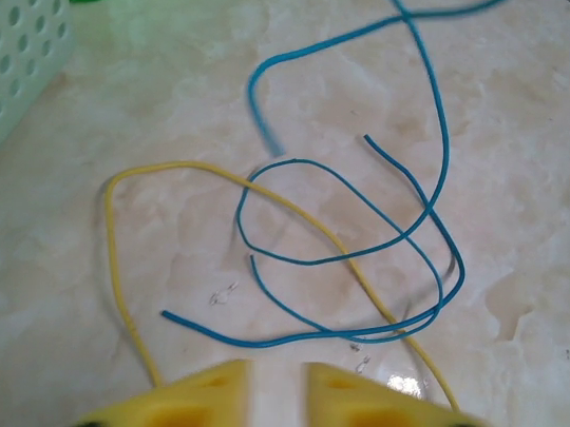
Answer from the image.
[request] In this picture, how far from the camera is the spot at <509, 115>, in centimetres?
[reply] 31.7 cm.
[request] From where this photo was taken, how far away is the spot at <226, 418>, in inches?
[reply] 2.6 in.
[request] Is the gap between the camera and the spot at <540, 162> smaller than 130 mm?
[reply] No.
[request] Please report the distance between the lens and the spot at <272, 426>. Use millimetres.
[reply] 179 mm.
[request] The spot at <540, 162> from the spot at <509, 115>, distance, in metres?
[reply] 0.043 m.
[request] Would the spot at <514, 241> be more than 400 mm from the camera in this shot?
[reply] No.
